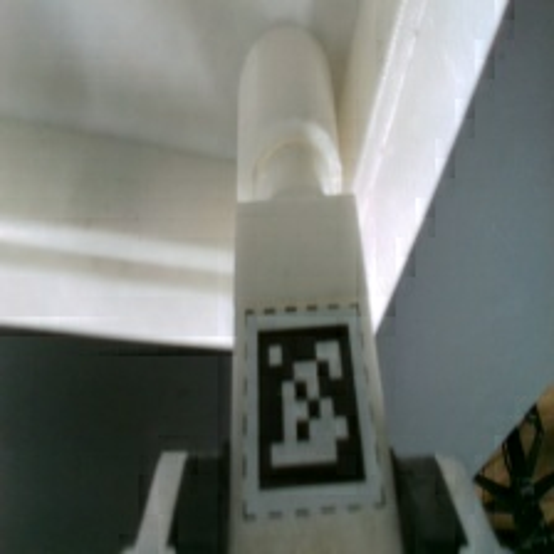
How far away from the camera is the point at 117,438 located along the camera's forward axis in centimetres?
25.4

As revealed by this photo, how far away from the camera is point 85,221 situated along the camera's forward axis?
130 mm

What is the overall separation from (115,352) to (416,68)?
0.172m

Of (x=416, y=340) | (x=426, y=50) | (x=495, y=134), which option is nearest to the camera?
(x=426, y=50)

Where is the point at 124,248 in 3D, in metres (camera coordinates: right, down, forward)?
(-0.053, -0.005, 0.134)

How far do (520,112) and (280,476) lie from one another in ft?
0.441

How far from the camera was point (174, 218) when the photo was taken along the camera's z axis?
138 millimetres

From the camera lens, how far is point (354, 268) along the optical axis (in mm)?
81

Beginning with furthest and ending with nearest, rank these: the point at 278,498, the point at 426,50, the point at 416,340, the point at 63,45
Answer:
the point at 416,340, the point at 63,45, the point at 426,50, the point at 278,498

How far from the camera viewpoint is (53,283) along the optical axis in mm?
138

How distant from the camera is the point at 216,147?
149 mm

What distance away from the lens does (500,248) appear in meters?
0.186

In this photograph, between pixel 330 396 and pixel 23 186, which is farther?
pixel 23 186

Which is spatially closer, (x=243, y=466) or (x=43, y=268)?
(x=243, y=466)

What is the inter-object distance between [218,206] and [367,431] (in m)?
0.087

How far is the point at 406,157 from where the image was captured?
4.68 inches

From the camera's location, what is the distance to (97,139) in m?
0.144

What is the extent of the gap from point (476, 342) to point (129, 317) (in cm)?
18.3

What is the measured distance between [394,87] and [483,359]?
6.33 inches

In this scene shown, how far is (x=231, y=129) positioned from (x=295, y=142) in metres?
0.043

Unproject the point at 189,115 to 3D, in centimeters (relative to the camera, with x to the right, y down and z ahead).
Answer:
(-3.3, -3.2, 14.2)

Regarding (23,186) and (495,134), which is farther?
(495,134)

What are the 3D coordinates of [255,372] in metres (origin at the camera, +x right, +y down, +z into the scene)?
(-0.005, 0.011, 0.074)
